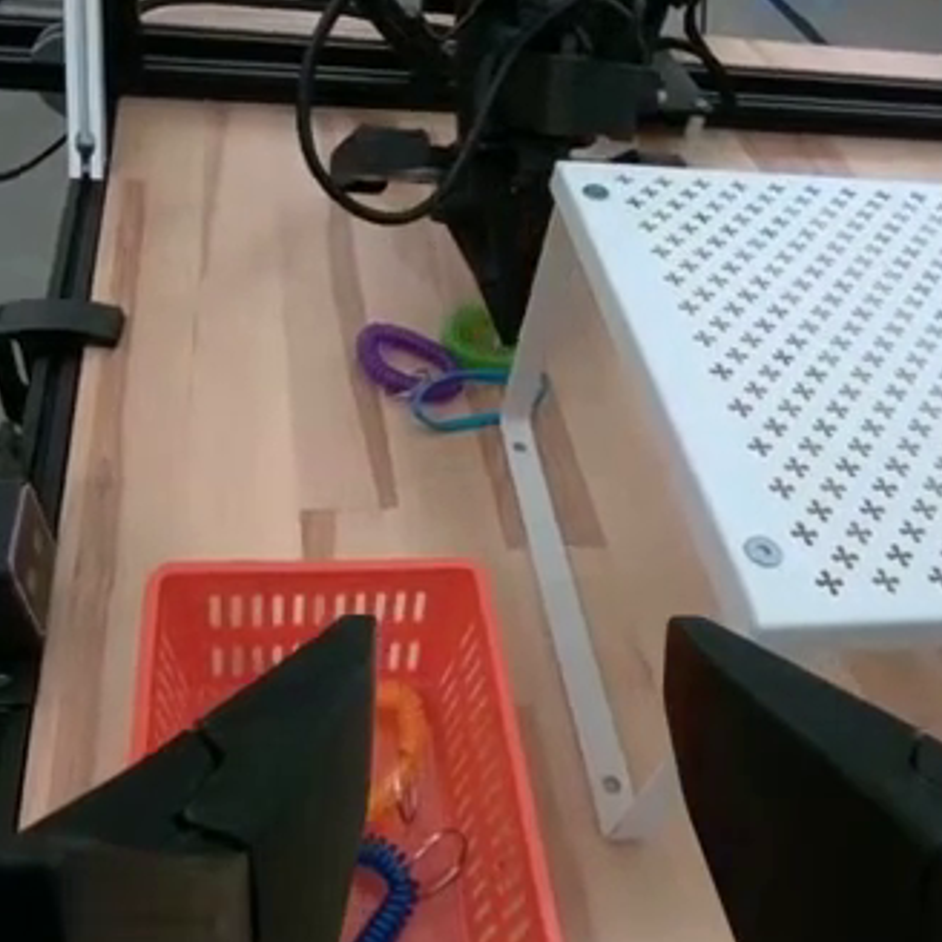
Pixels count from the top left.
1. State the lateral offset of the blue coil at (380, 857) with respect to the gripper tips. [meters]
0.028 meters left.
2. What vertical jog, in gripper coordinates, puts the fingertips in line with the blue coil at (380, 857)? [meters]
0.157 meters down.
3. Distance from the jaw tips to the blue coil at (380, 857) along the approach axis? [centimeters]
14.1 centimeters.
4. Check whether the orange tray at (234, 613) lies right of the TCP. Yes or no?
No.
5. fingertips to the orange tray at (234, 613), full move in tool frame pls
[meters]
0.079 meters left; 0.096 meters down; 0.190 meters forward.
